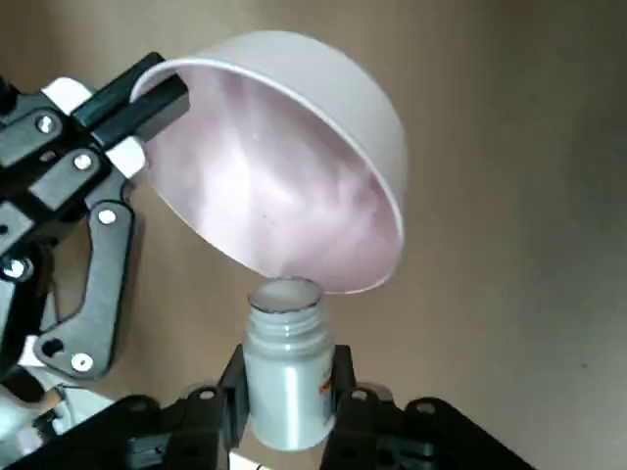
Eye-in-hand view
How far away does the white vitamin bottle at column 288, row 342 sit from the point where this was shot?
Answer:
Its depth is about 4.7 inches.
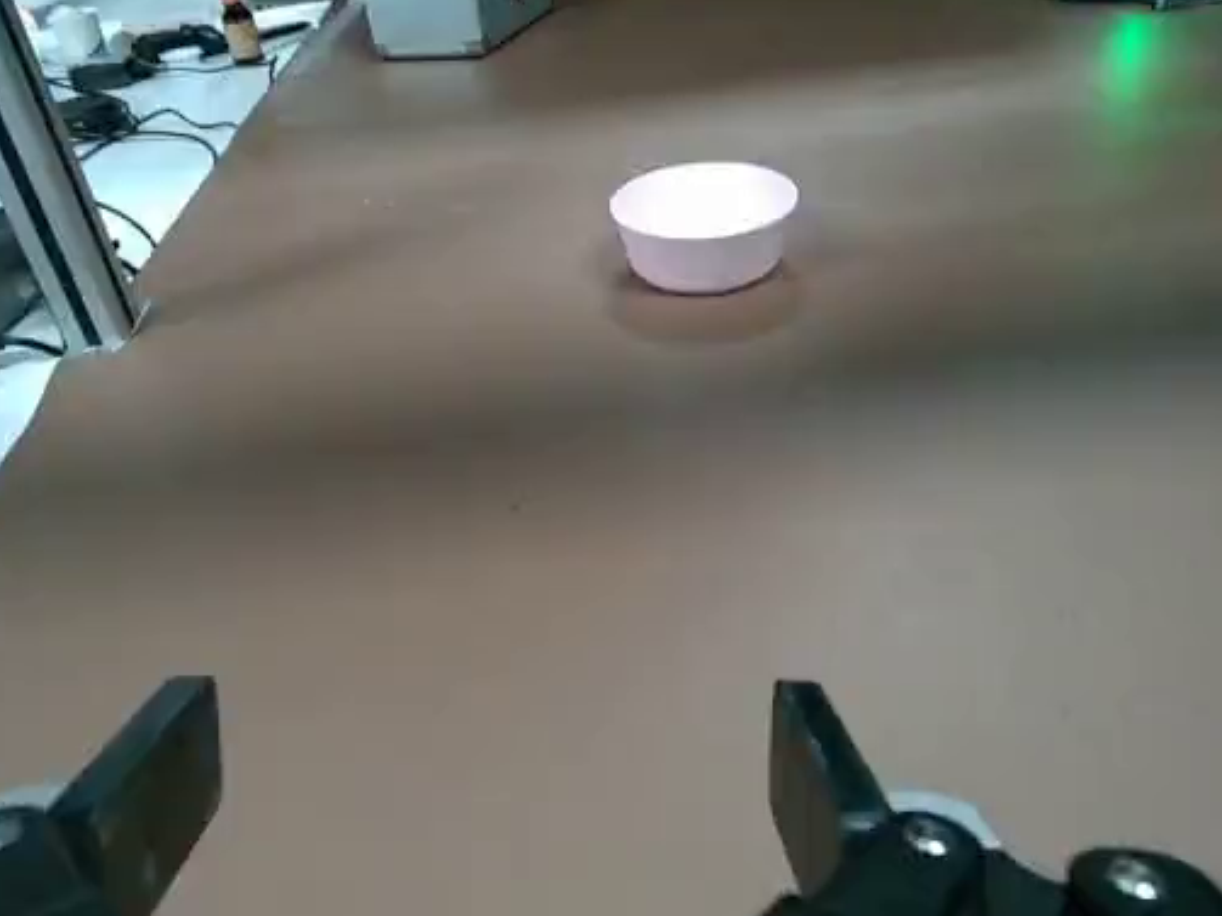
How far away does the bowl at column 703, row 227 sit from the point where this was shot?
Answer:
Its depth is about 24.3 inches.
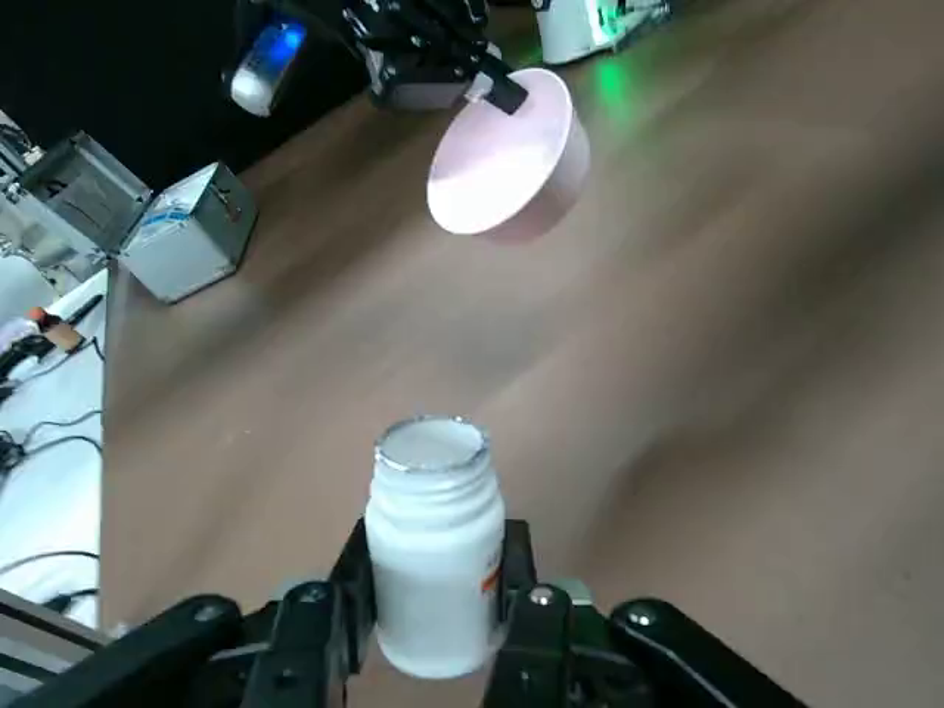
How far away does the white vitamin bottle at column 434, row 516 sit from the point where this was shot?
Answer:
Its depth is about 4.7 inches.
